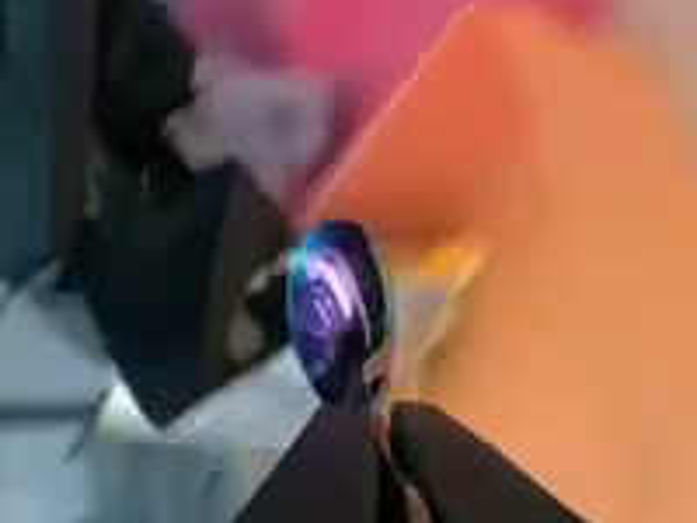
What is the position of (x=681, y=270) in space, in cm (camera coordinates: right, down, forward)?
(10.9, 0.3, 38.4)

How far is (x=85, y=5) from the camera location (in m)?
0.206

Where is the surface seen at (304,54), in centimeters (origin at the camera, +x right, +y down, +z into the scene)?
(-2.5, -11.5, 62.8)

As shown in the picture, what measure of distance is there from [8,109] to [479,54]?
0.236m

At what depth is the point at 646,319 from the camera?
1.306 feet

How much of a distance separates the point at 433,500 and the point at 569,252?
0.357 metres

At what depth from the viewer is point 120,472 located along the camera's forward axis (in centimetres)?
313.5

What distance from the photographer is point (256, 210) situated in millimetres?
259

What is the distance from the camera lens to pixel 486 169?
0.463 m

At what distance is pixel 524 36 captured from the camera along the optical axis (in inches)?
14.62

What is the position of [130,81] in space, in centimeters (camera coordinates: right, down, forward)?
(-5.1, -4.2, 26.0)

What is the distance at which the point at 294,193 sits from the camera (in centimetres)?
55.7

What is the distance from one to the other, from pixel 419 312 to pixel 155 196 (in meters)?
0.242

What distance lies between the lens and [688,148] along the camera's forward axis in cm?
38.5

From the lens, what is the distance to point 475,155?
45.2 cm
